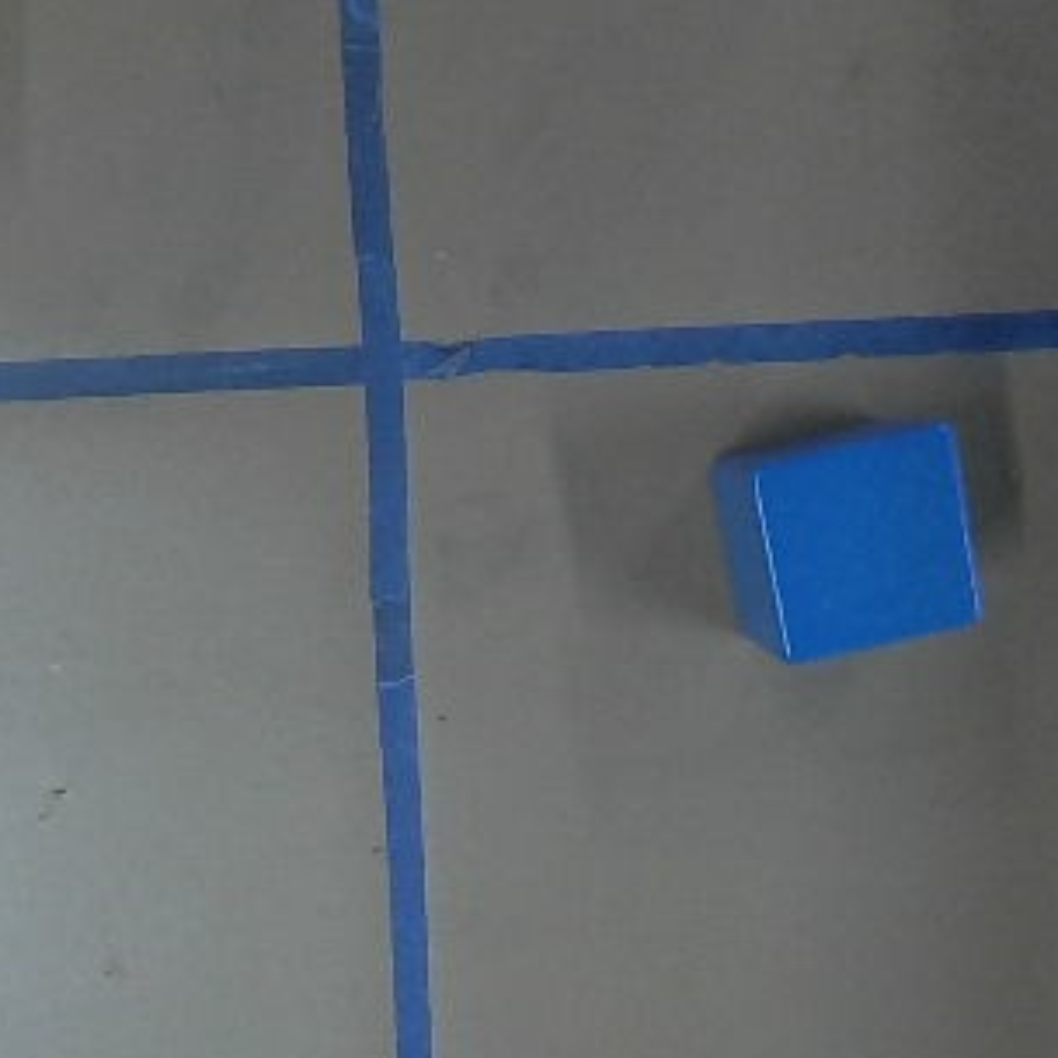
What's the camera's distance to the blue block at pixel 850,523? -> 384 mm
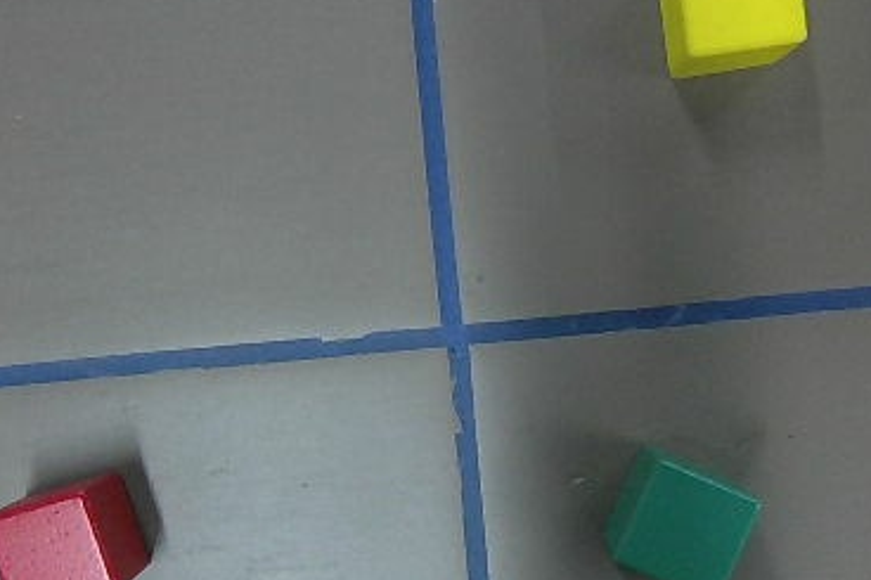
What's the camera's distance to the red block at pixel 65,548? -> 478 mm
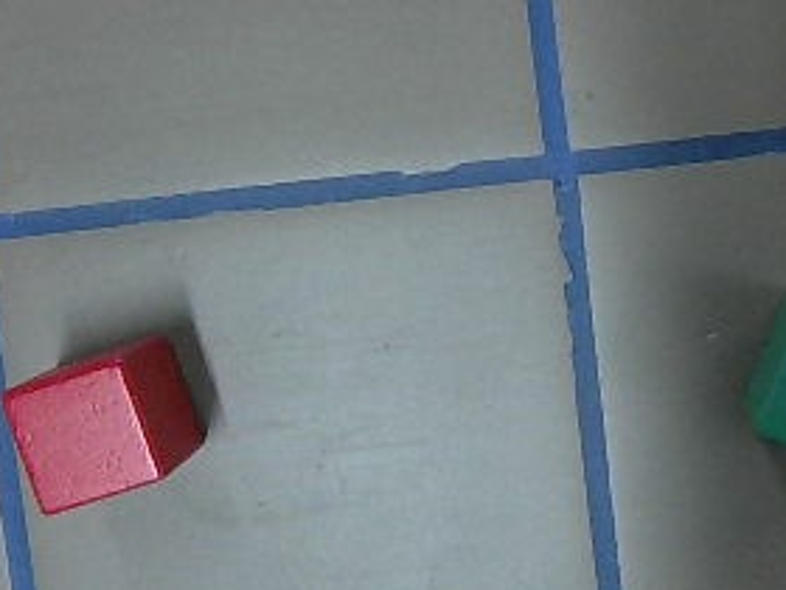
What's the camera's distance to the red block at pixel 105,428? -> 478 mm
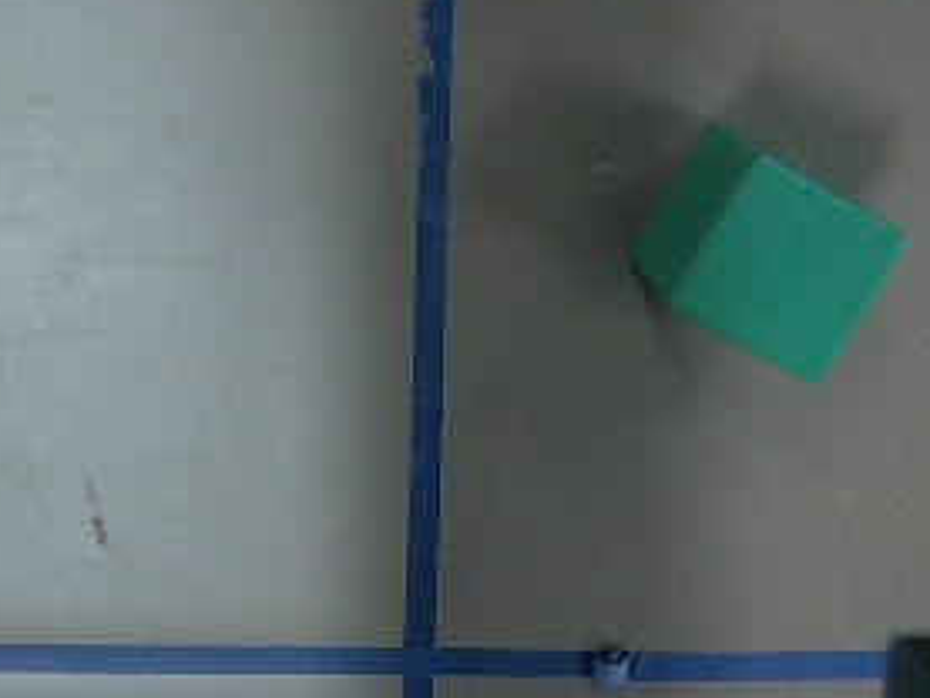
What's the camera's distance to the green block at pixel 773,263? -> 422 mm
